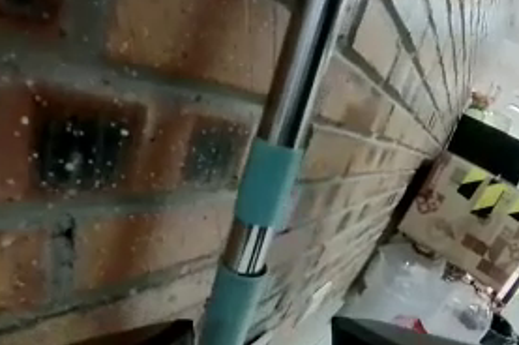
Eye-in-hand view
What gripper opening do I need for the teal grip at <265, 188> (centimeters)? Approximately 2.4 centimeters.
